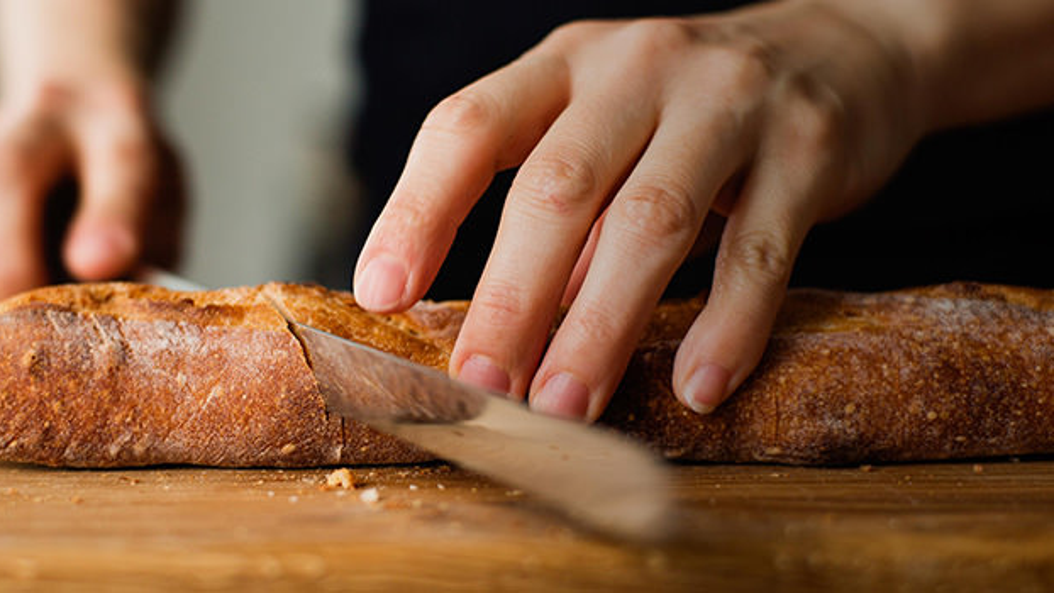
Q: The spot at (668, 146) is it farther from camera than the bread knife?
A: Yes
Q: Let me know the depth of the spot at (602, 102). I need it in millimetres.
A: ~435 mm
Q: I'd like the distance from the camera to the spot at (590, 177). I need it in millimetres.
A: ~416 mm
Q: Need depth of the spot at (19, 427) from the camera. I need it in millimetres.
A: ~418 mm
